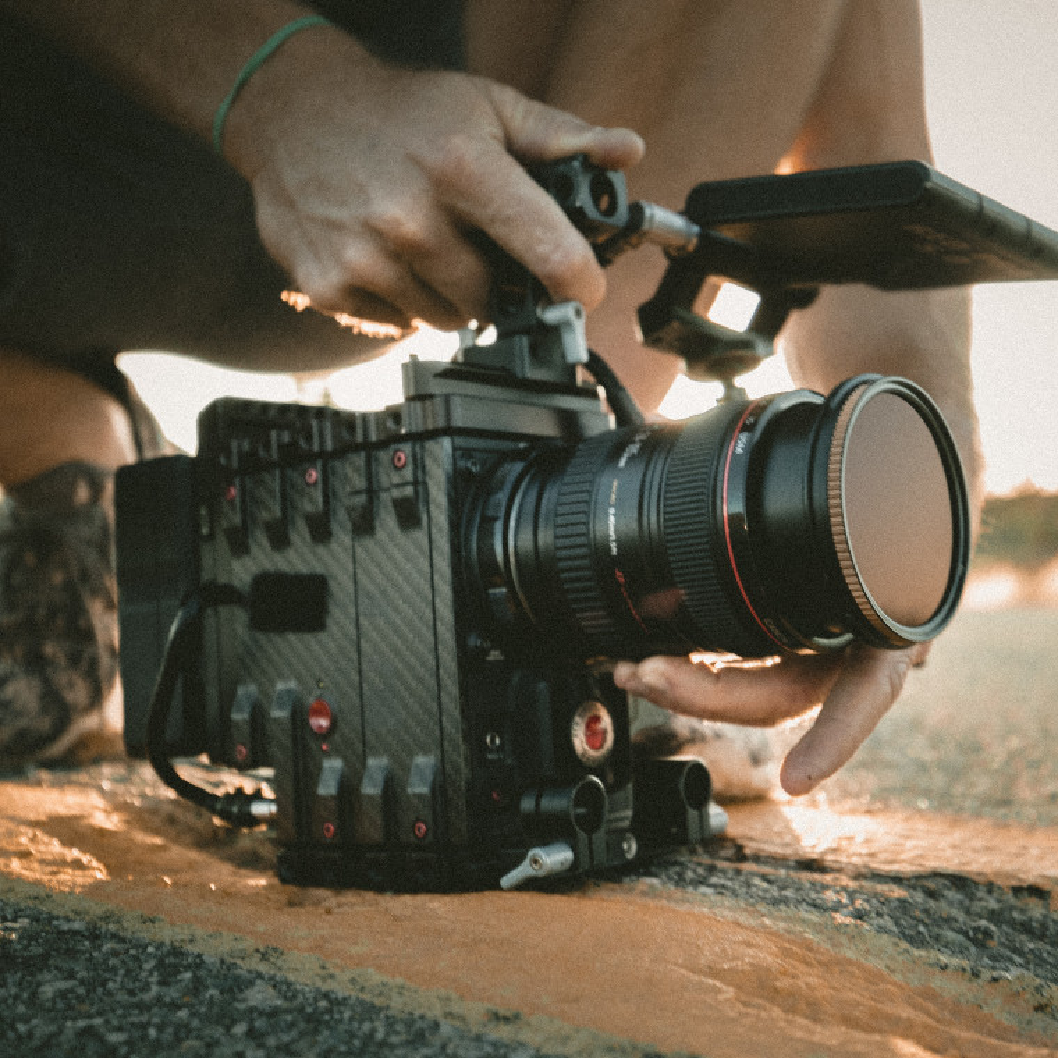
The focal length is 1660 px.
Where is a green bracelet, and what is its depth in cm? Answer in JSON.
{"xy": [255, 67], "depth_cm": 64.3}
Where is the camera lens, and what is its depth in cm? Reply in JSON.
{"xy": [732, 531], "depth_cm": 51.1}
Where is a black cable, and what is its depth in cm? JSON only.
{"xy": [163, 705], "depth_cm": 60.6}
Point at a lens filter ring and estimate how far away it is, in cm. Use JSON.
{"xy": [894, 510], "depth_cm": 52.3}
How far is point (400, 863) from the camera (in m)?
0.563
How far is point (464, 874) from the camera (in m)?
0.551
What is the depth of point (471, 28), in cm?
85.0
